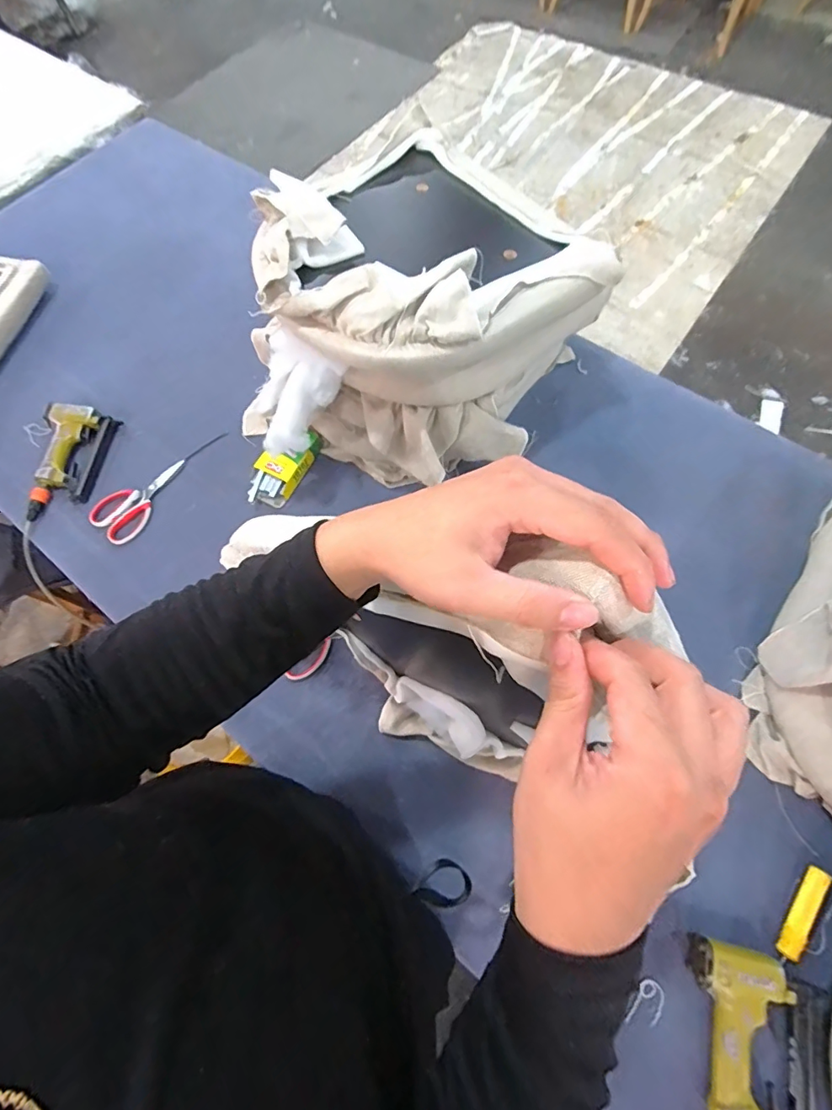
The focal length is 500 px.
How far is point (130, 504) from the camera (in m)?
0.918
